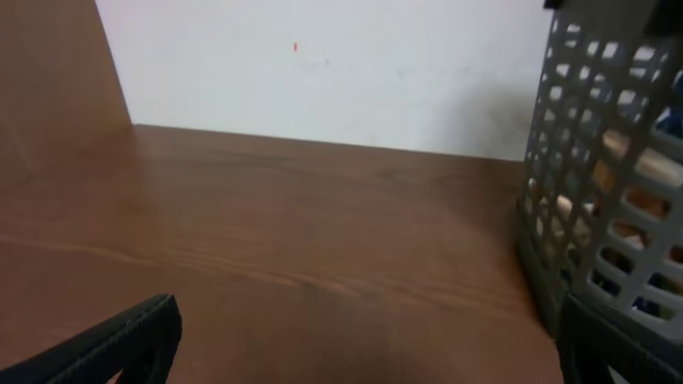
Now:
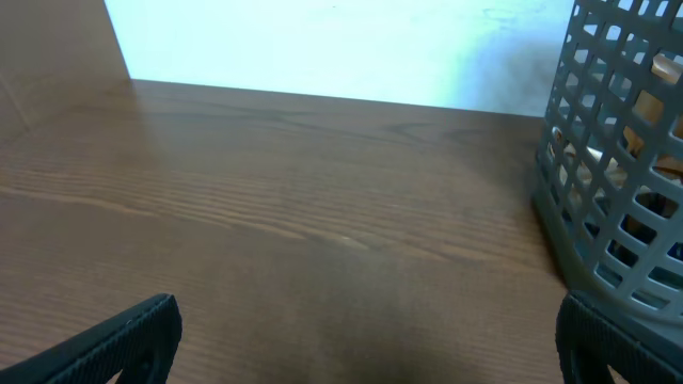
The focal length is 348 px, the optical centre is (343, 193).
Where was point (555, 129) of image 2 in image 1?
[531, 181]
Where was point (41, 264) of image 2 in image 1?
[41, 315]
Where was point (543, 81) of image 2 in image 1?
[522, 128]
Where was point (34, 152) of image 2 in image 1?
[37, 199]
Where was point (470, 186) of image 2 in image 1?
[456, 231]
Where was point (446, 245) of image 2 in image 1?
[434, 292]
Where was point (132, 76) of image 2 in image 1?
[134, 121]
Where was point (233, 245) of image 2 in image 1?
[229, 294]
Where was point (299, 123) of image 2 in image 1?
[293, 169]
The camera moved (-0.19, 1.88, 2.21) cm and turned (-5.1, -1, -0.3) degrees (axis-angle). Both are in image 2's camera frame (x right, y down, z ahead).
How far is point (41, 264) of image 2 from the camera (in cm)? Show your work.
Match in image 1: (41, 315)
Lens distortion: small
Without the rotation = (41, 315) rotated by (5.1, 1, 0.3) degrees = (59, 278)
Parallax in x = 59 - 41 = 18 px
Pixels from centre = 59 - 343 = -284 px
Depth = (focal length · move right - pixels from centre · move ahead) / parallax = (348 · (-0.19) - (-284) · 2.21) / 18 = (-66.12 - (-627.64)) / 18 = 561.52 / 18 = 31.2 cm
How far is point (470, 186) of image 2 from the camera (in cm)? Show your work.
Match in image 1: (456, 231)
Lens distortion: small
Without the rotation = (456, 231) rotated by (5.1, 1, 0.3) degrees = (462, 201)
Parallax in y = 201 - 186 = 15 px
Pixels from centre = 201 - 193 = 8 px
Depth = (focal length · move down - pixels from centre · move ahead) / parallax = (348 · 1.88 - 8 · 2.21) / 15 = (654.24 - 17.68) / 15 = 636.56 / 15 = 42.4 cm
